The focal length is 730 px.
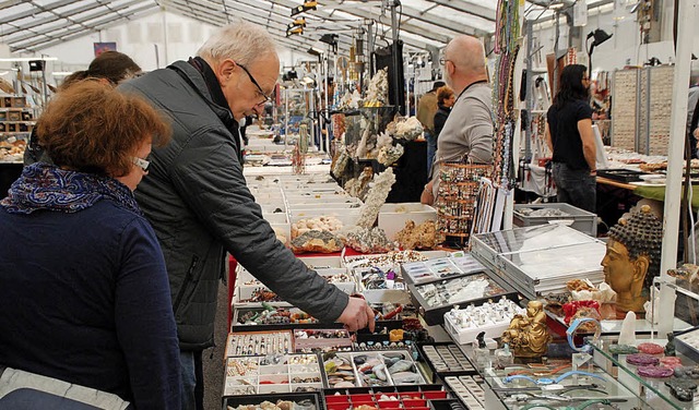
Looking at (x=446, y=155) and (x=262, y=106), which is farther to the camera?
(x=446, y=155)

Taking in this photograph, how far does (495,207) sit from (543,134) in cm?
561

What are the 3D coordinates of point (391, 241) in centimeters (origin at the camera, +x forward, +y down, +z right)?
(423, 21, 24)

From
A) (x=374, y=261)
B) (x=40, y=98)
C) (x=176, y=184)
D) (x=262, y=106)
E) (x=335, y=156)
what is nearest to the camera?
(x=176, y=184)

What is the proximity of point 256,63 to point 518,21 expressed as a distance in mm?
1178

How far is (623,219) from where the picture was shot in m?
2.09

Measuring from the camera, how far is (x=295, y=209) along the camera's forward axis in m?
5.13

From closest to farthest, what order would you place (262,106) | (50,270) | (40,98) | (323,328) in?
(50,270) < (262,106) < (323,328) < (40,98)

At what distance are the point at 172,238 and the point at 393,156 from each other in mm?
3515

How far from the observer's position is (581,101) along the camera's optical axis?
566cm

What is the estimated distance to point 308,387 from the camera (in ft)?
8.27

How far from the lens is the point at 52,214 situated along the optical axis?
1463 mm

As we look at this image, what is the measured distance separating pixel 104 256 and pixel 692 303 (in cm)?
131

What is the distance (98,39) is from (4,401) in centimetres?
3148

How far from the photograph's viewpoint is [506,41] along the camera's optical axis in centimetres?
299

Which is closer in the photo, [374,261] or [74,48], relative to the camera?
[374,261]

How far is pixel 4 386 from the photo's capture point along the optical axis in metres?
1.48

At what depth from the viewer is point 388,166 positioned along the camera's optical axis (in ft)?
18.1

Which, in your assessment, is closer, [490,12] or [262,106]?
[262,106]

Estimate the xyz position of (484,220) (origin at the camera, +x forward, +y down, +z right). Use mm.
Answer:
(3230, 70, 597)

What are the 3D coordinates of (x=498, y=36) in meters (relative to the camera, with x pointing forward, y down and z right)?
(3.12, -0.72, 0.64)

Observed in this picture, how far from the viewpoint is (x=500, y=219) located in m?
3.09

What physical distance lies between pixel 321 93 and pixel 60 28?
19.0 metres
